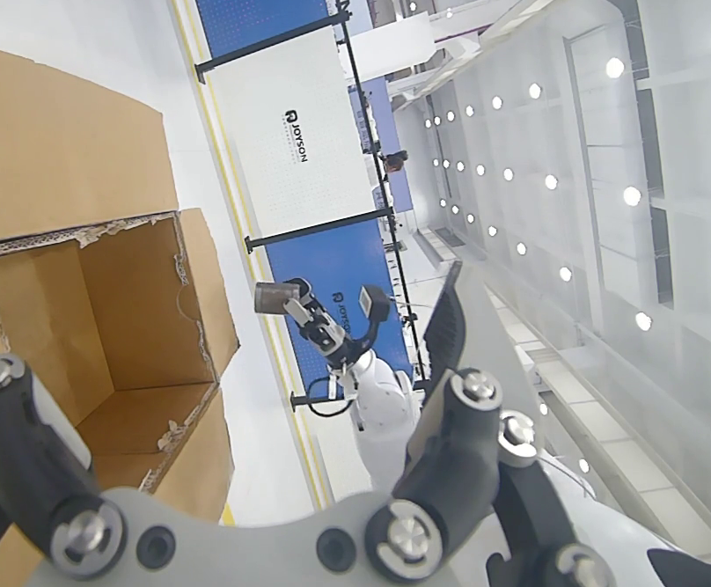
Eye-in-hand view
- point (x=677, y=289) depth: 523 centimetres
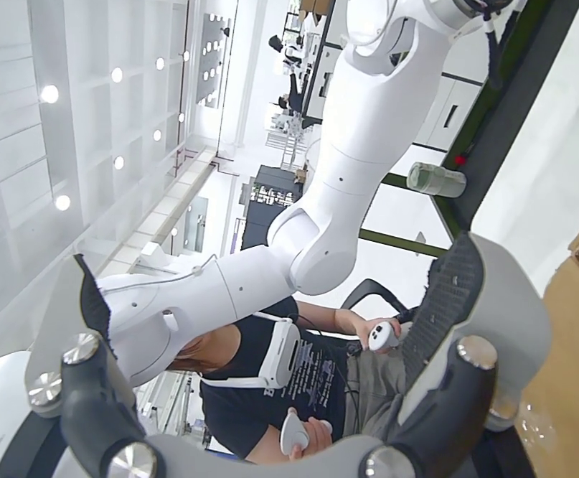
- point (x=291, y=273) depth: 45 centimetres
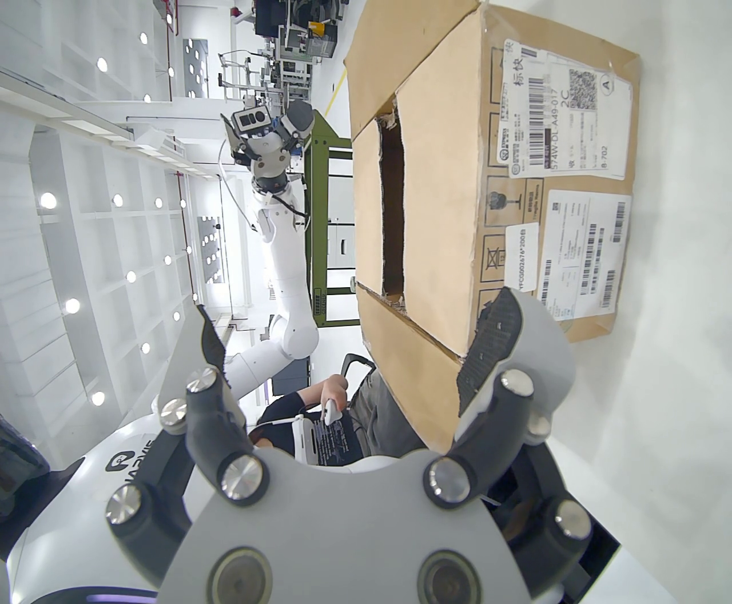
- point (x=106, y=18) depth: 404 centimetres
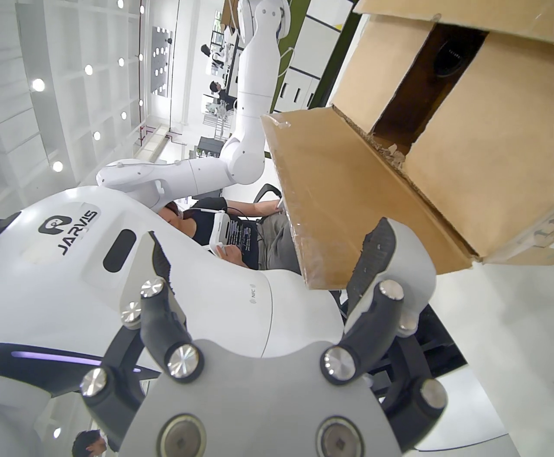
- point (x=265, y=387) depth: 5 centimetres
